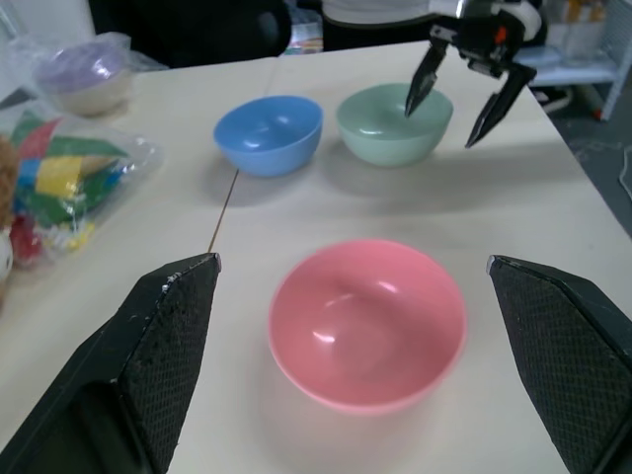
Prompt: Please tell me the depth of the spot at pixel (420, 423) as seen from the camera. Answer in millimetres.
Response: Approx. 232 mm

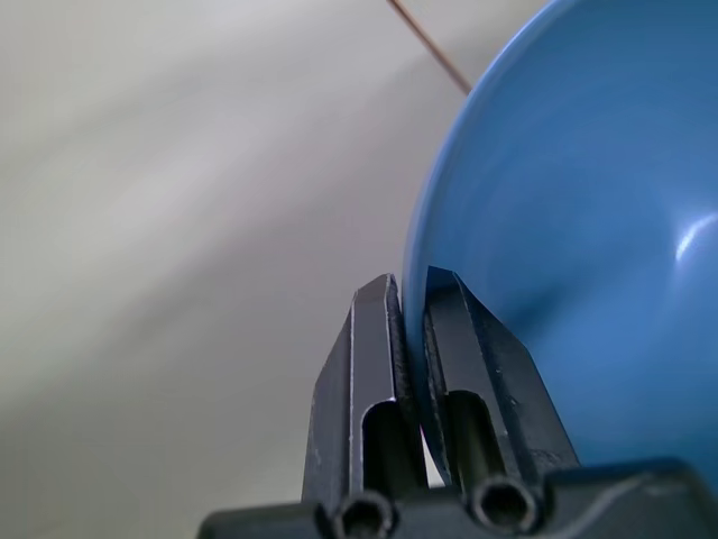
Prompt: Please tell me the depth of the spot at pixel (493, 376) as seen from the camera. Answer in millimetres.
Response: Approx. 65 mm

